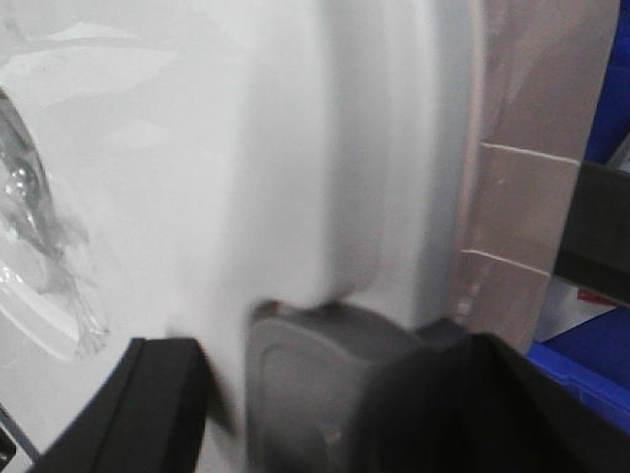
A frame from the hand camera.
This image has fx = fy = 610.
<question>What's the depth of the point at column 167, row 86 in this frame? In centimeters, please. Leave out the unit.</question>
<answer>9.3</answer>
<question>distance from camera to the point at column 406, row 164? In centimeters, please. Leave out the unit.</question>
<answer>8.0</answer>
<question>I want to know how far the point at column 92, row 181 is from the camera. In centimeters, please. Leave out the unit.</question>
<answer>11.7</answer>
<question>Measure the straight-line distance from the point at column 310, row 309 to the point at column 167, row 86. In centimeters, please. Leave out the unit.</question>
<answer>4.1</answer>
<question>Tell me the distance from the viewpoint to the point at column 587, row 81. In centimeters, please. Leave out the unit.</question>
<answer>10.3</answer>
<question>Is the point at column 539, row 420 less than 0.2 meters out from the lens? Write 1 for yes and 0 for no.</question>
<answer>1</answer>
